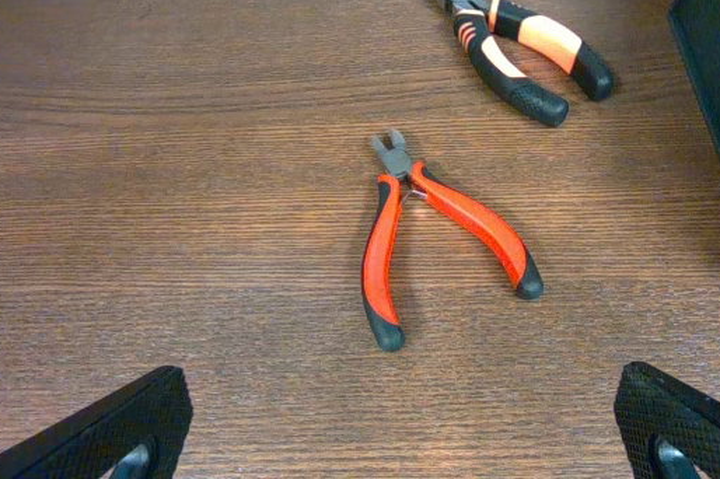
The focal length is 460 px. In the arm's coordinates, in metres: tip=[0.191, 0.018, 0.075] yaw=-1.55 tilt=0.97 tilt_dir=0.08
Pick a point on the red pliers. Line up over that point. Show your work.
Red pliers: pixel (475, 217)
Where the gripper would land: (421, 430)
Error right in the image ≈ 0.025 m
Error up in the image ≈ 0.086 m
Image right, in the arm's axes = (cos(yaw), sin(yaw)) = (cos(-1.55), sin(-1.55)) = (0.021, -1.000)
Image up, in the arm's axes = (-sin(yaw), cos(yaw)) = (1.000, 0.021)
Move = error right × image right + error up × image up = 0.025 × (0.021, -1.000) + 0.086 × (1.000, 0.021) = (0.087, -0.023) m
New position = tip + move = (0.191, 0.018) + (0.087, -0.023) = (0.278, -0.005) m
Distance to move = √(0.087² + (-0.023)²) = 0.090 m
Lined up already (within 0.02 m)? 0.090 ≥ 0.02, so no
